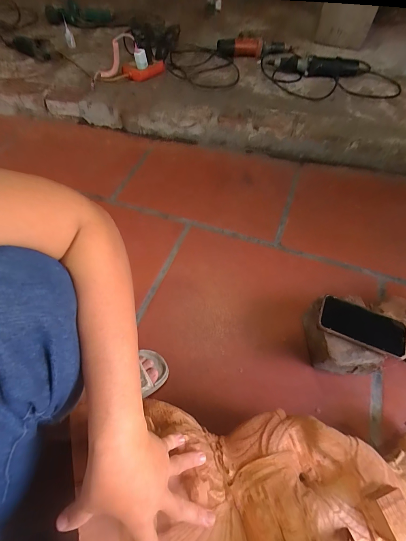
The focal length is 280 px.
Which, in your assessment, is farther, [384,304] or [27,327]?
[384,304]

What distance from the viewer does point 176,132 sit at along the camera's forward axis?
1.013 m

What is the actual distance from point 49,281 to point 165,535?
29.2 centimetres

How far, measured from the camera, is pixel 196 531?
0.981ft

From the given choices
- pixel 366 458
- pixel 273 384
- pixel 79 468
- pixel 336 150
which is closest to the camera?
pixel 79 468

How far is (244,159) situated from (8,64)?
109.9cm

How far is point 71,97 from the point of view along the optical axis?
1002 mm

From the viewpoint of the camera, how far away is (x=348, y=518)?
0.342 meters

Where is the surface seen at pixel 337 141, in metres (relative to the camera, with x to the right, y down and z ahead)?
(0.405, -0.391, 0.842)

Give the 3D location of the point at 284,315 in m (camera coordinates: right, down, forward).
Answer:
(0.185, 0.102, 0.632)

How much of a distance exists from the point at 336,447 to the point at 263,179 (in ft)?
2.652

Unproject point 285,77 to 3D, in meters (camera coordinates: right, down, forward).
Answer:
(0.328, -0.773, 1.117)

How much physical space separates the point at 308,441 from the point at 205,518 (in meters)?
0.175

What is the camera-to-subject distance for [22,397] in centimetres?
18.6

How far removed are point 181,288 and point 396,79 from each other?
4.109ft

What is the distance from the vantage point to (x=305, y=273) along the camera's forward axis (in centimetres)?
68.8

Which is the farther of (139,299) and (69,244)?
(139,299)

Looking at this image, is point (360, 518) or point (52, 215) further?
point (360, 518)

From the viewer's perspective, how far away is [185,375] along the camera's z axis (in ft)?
1.877

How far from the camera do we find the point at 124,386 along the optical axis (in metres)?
0.250

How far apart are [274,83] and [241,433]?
124.4 cm

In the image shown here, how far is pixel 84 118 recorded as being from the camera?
3.408 feet

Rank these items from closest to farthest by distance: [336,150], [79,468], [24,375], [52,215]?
[24,375], [52,215], [79,468], [336,150]
